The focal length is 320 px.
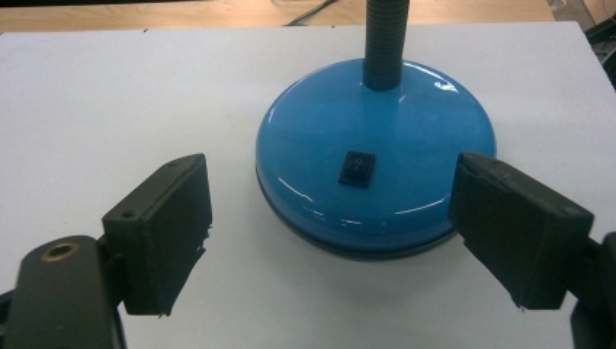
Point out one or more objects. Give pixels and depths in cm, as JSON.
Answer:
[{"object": "black rocker switch", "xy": [356, 169], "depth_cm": 16.4}]

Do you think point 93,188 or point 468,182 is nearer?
point 468,182

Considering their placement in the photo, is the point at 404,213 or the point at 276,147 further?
the point at 276,147

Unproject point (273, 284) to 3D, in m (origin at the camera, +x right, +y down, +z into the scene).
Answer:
(-0.017, 0.055, 0.158)

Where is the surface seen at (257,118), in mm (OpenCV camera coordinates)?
(-36, -42, 232)

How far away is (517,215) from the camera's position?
75 millimetres

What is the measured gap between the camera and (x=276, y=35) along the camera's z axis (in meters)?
0.296

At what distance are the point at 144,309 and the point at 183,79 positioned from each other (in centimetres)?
24.1

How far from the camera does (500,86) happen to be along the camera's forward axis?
0.727 feet

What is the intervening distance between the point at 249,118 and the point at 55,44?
0.893 ft

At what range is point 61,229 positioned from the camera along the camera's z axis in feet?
0.633

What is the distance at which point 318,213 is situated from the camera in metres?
0.158

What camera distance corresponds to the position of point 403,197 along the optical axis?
0.155m

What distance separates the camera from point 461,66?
0.239 meters

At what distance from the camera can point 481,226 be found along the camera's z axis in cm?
8.7

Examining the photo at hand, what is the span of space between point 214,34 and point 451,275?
0.294 meters

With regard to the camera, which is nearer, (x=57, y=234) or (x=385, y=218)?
(x=385, y=218)
